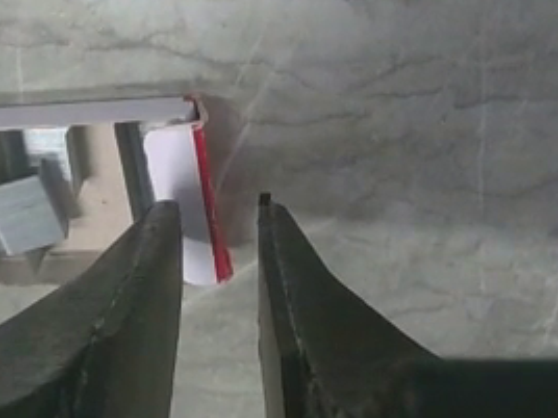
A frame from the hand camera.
lens-to-point column 248, row 77 distance (centimetres)	14.4
point column 242, row 246 observed depth (centimetres)	16.9
larger camera distance point column 288, row 196 or point column 311, row 34	point column 288, row 196
point column 196, row 152–point column 311, row 34 distance (centimetres)	2.9
